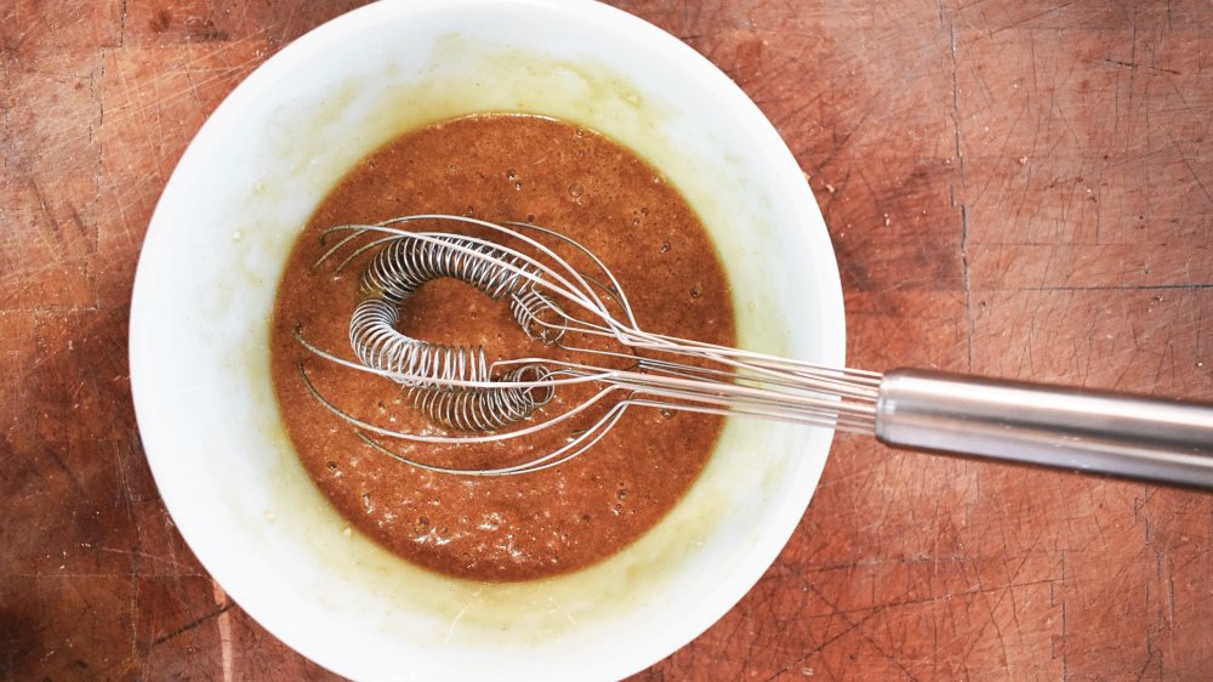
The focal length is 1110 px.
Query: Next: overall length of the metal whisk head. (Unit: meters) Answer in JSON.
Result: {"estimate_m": 0.142}
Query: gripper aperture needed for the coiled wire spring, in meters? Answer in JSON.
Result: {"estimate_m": 0.055}
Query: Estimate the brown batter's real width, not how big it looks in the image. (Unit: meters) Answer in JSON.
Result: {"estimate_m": 0.117}
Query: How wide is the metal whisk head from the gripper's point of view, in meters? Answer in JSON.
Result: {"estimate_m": 0.056}
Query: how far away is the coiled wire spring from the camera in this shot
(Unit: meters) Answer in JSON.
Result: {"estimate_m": 0.273}
